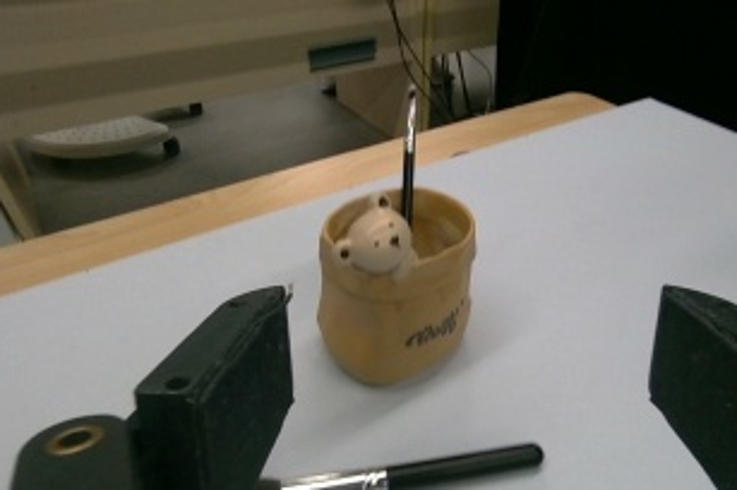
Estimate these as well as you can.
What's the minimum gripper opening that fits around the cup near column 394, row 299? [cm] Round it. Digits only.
7
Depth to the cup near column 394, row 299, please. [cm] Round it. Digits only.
24
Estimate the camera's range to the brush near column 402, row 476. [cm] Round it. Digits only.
23
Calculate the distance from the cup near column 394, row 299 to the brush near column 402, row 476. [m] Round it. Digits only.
0.08
